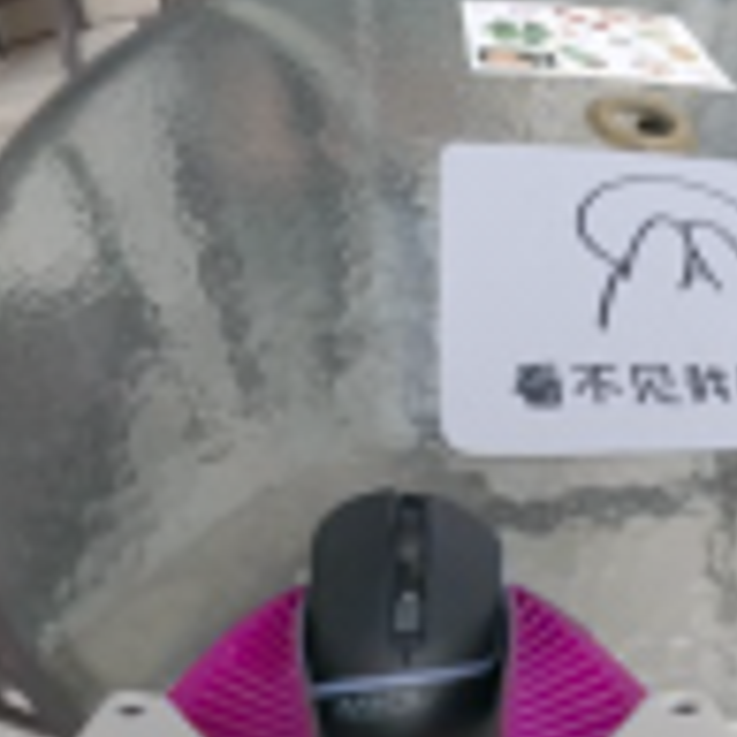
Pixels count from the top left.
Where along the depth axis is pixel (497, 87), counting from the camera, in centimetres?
Approximately 43.1 centimetres.

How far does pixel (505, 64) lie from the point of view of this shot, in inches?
About 17.9 inches.

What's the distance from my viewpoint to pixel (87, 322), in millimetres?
Roughly 311 millimetres from the viewpoint.

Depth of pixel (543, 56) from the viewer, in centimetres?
Estimated at 46.3 centimetres.

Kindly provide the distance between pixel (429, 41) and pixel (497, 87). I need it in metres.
Best guess: 0.091 metres.

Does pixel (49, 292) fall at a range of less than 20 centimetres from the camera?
nope

